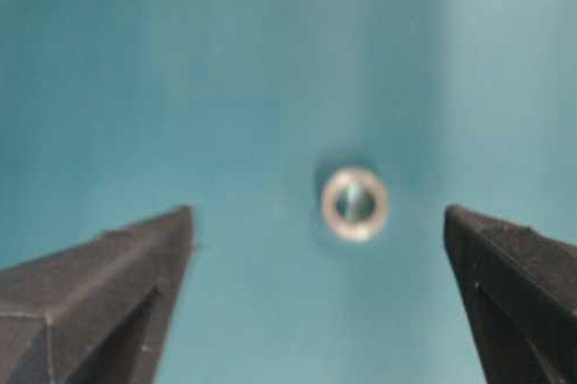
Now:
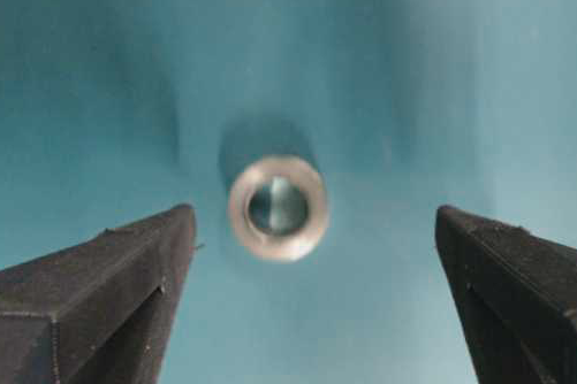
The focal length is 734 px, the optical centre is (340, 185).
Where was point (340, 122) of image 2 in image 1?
[396, 151]
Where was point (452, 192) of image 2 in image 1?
[470, 203]
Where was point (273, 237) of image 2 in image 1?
[350, 224]
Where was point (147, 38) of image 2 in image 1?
[272, 90]
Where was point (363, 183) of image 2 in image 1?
[410, 193]
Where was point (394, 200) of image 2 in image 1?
[431, 206]
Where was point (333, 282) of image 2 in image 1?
[387, 261]
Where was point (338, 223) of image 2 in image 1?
[392, 220]
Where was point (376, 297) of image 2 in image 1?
[416, 273]
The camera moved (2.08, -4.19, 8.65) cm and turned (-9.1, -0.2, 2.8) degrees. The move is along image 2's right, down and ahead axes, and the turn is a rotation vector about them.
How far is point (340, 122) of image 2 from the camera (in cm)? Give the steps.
In image 1: (396, 151)
Lens distortion: small
Without the rotation = (396, 151) rotated by (9.1, 0.2, -2.8) degrees = (395, 29)
Parallax in y = 29 - 122 = -93 px
Pixels from centre = 29 - 185 = -156 px
Depth = (focal length * move down - pixels from centre * move ahead) / parallax = (734 * (-4.19) - (-156) * 8.65) / (-93) = (-3075.46 - (-1349.4)) / (-93) = -1726.06 / (-93) = 18.6 cm
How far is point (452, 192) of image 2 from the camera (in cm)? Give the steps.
In image 1: (470, 203)
Lens distortion: small
Without the rotation = (470, 203) rotated by (9.1, 0.2, -2.8) degrees = (472, 79)
Parallax in y = 79 - 192 = -113 px
Pixels from centre = 79 - 185 = -106 px
Depth = (focal length * move down - pixels from centre * move ahead) / parallax = (734 * (-4.19) - (-106) * 8.65) / (-113) = (-3075.46 - (-916.9)) / (-113) = -2158.56 / (-113) = 19.1 cm
